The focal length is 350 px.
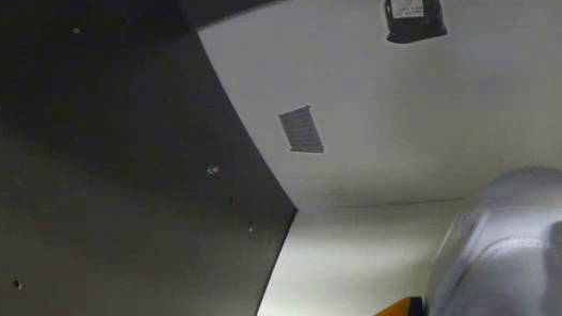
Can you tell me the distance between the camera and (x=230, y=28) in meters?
0.209

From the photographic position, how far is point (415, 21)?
0.156 metres

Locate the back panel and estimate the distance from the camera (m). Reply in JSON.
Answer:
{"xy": [514, 93], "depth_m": 0.156}

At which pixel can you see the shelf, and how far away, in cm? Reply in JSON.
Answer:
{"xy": [343, 274], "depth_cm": 23.7}

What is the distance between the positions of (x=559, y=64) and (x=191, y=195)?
0.779ft

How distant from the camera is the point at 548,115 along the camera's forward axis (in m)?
0.154

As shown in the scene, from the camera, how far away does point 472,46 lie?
5.91 inches

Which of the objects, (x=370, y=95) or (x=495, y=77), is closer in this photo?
(x=495, y=77)

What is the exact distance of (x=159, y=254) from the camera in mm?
185

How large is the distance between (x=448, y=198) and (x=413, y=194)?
0.028 meters

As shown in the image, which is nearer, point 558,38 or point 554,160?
point 558,38

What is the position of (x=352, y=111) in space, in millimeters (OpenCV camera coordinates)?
(46, -34, 215)

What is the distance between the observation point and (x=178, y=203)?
206mm

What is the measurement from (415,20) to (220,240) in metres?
0.199

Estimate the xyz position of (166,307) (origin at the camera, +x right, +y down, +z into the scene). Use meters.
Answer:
(-0.077, 0.096, 0.177)

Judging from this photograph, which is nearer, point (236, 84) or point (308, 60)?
point (308, 60)

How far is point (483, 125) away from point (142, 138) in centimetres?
20.5

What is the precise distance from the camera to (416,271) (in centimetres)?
20.9

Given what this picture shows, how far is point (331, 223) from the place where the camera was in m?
0.285
